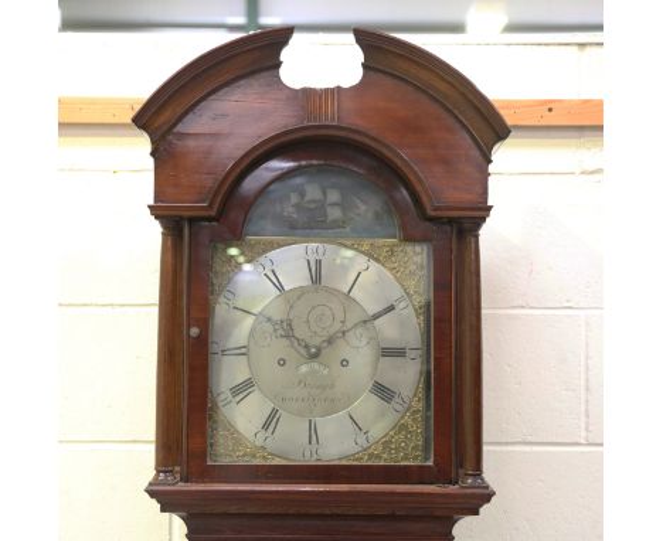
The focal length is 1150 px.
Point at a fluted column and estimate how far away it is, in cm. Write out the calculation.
Pixel: (471, 356)
Edge pixels: (468, 220), (473, 486)
Apparent size = sqrt((473 - 468)^2 + (486 - 220)^2) = 266 px
Real size ≈ 38.4 cm
Depth = focal length * real size / apparent size = 1150 * 38.4 / 266 = 166.0 cm
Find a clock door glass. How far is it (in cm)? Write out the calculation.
Pixel: (319, 351)
Edge pixels: (308, 459), (364, 181)
Apparent size = sqrt((364 - 308)^2 + (459 - 181)^2) = 284 px
Real size ≈ 41.1 cm
Depth = focal length * real size / apparent size = 1150 * 41.1 / 284 = 166.4 cm
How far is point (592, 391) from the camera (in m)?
1.941
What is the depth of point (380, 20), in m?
2.042
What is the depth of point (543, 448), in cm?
193.4
